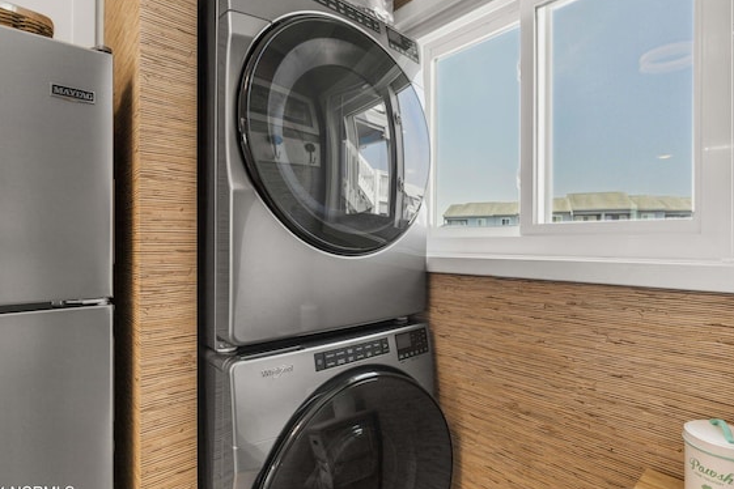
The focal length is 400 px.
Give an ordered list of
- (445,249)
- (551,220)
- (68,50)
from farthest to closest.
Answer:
(445,249)
(551,220)
(68,50)

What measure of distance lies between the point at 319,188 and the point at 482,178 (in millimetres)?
756

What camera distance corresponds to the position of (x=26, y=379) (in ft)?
2.51

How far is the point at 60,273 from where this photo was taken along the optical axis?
0.80 meters

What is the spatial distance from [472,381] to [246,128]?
996 mm

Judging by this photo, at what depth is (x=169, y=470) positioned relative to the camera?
90 centimetres

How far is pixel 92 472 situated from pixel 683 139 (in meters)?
1.55

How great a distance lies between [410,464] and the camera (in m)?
1.17

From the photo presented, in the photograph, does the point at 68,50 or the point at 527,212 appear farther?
the point at 527,212

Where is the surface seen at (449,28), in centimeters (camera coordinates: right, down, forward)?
(31, -81, 150)

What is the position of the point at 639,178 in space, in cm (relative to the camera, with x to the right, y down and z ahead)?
(75, -18, 109)

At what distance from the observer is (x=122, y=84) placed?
1.02 m

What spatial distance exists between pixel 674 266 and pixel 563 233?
1.07 feet

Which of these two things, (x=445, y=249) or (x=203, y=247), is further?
(x=445, y=249)

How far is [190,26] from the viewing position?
922 millimetres

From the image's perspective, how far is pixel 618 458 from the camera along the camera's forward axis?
3.18ft

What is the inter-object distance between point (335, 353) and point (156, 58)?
0.79 m

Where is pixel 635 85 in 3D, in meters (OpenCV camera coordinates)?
(0.75, -0.44, 1.09)

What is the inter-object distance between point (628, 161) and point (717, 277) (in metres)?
0.42

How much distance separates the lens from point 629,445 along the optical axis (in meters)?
0.95

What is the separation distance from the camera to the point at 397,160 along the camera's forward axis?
1.19m

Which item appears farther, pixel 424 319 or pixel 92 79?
pixel 424 319

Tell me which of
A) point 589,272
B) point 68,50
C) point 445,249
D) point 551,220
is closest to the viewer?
point 68,50
